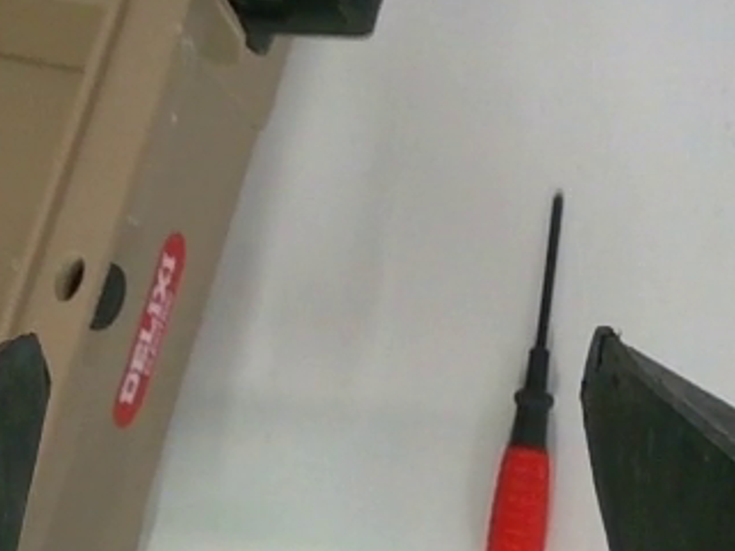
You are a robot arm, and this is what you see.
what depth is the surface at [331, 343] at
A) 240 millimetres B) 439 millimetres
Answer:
B
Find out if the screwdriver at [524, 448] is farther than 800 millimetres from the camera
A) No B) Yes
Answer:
A
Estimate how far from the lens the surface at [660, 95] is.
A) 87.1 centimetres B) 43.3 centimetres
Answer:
B
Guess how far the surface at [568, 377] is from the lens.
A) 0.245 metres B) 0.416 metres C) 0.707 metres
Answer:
B
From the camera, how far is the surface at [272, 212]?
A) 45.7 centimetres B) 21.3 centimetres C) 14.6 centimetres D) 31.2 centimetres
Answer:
A
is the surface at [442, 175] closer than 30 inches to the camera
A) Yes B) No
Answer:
A
